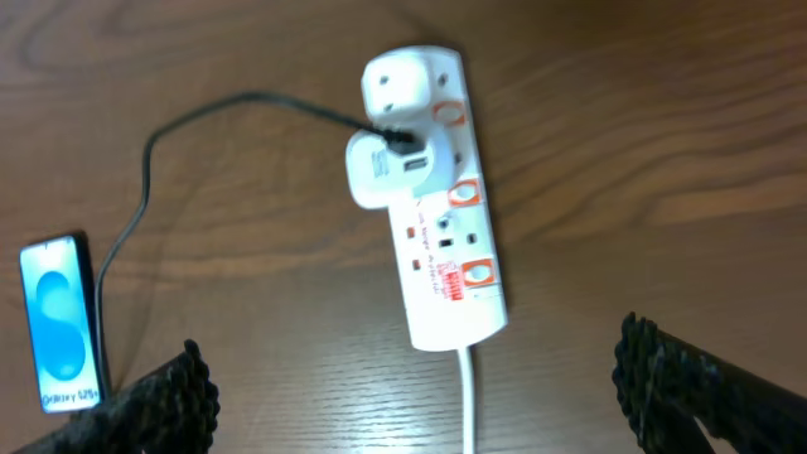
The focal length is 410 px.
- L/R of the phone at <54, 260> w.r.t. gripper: Left
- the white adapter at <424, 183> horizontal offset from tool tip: 0.014 m to the right
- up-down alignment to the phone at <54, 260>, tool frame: 0.115 m down
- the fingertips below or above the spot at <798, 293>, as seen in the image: Below
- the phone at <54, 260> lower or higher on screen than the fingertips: Higher
